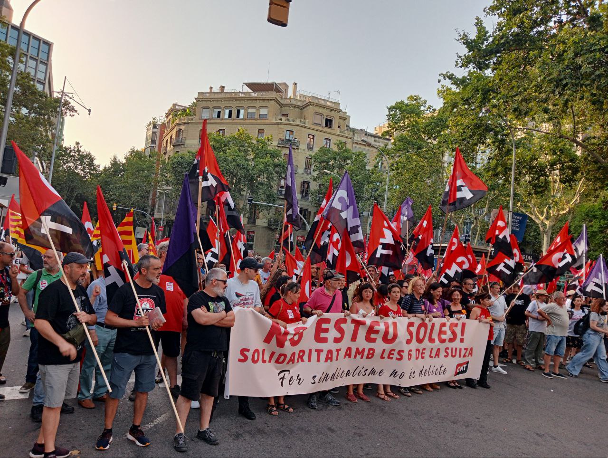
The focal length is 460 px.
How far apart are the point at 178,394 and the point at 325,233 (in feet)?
15.1

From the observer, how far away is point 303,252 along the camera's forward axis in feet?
153

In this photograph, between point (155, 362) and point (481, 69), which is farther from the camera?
point (481, 69)

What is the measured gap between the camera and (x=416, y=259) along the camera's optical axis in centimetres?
1228

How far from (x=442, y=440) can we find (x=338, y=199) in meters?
3.71

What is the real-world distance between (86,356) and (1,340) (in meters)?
0.97

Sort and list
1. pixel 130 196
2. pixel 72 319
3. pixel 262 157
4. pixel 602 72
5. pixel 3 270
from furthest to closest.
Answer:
1. pixel 130 196
2. pixel 262 157
3. pixel 602 72
4. pixel 3 270
5. pixel 72 319

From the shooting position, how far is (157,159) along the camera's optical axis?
200 feet

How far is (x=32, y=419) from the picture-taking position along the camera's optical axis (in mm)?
4781

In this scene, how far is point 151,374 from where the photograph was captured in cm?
450

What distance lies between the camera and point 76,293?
166 inches

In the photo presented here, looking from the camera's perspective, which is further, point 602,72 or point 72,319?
point 602,72

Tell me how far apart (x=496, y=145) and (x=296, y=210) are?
11461mm

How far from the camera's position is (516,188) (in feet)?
102

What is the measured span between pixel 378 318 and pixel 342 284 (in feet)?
2.28

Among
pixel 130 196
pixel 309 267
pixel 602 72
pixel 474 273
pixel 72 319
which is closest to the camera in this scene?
pixel 72 319

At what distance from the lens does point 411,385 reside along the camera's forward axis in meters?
6.95

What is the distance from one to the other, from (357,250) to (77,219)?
442 cm

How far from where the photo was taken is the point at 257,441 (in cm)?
473

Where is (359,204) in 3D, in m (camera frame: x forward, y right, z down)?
(48.28, 5.78, -2.56)

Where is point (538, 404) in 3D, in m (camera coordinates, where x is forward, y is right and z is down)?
(7.15, 3.63, 2.72)

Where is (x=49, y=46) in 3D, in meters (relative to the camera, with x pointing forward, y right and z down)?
(68.31, -37.69, -26.94)

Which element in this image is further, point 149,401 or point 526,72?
point 526,72
